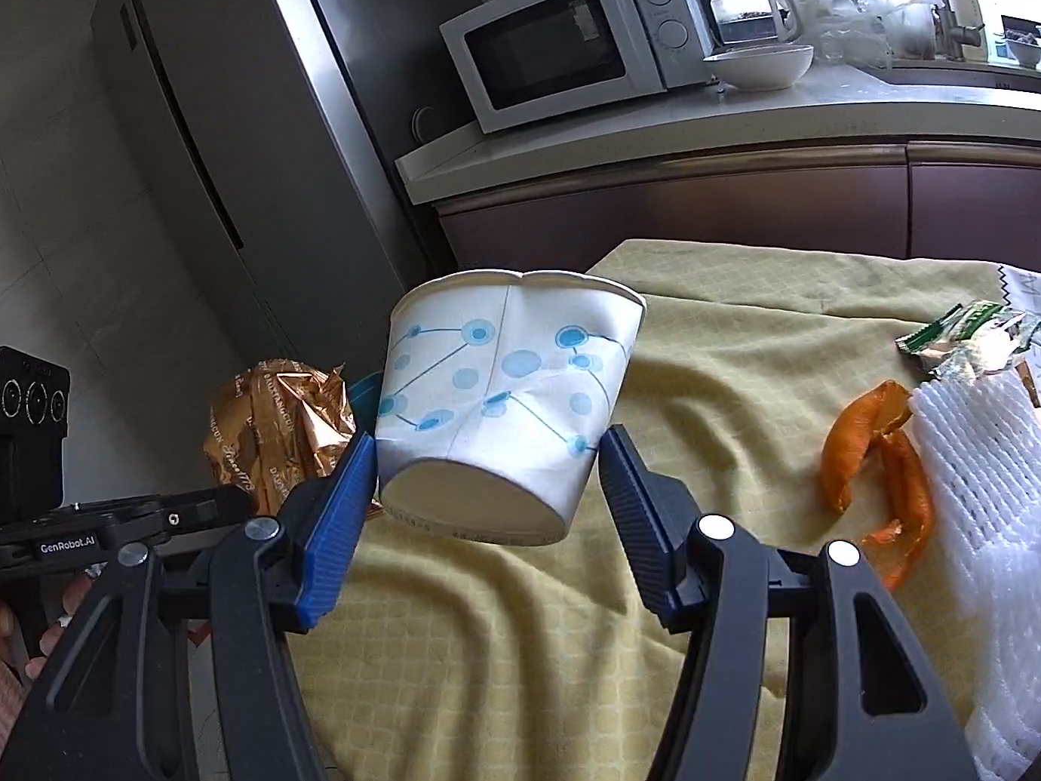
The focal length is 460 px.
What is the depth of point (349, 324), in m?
0.929
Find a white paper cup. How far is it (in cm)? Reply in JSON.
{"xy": [508, 384], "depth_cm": 12.1}
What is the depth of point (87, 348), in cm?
99.1
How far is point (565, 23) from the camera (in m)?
0.636
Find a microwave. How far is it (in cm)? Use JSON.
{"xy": [572, 37], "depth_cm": 64.6}
